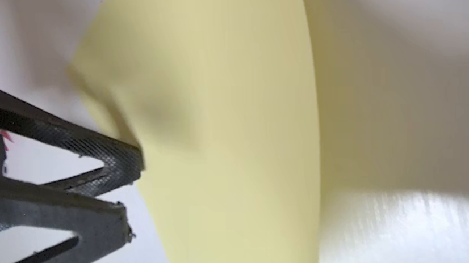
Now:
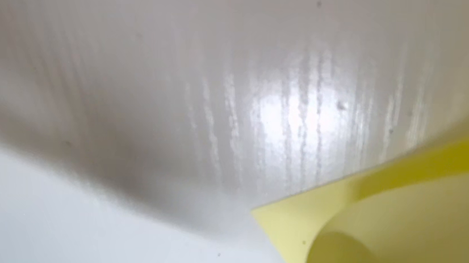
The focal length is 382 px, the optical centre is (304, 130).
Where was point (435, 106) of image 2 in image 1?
[139, 35]
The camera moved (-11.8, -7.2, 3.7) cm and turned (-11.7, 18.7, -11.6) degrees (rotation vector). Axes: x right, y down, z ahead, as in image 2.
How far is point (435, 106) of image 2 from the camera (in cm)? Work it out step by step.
In image 1: (139, 35)
Lens distortion: small, but non-square pixels can throw off triangulation
Estimated depth ≈ 7.1 cm
